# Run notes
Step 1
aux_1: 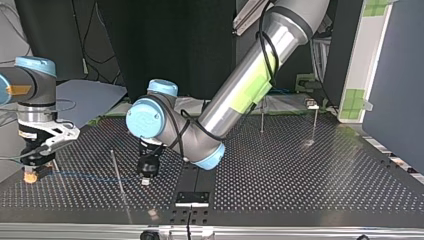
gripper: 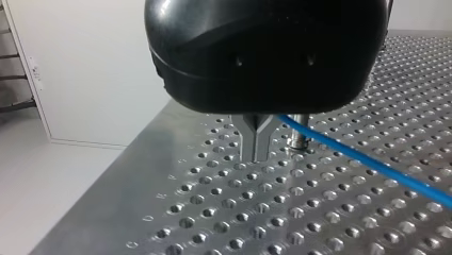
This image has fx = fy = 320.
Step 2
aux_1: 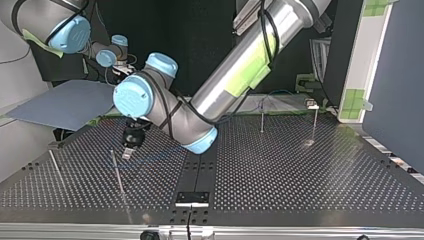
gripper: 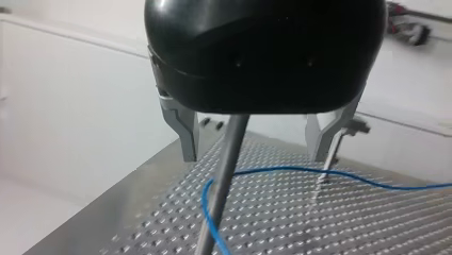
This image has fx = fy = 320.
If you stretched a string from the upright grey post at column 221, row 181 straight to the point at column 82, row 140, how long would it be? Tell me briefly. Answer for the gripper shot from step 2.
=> Close to 1284 mm.
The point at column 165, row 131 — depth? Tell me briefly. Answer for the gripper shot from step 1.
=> That's 279 mm.
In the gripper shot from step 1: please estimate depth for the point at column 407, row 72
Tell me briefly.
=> Close to 408 mm.
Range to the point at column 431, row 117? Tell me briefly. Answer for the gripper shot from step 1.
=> The camera is 298 mm from the point at column 431, row 117.
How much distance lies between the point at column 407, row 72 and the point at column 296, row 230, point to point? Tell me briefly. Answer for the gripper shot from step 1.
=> That's roughly 325 mm.
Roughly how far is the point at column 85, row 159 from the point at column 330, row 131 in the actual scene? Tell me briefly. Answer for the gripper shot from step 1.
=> I get 1385 mm.
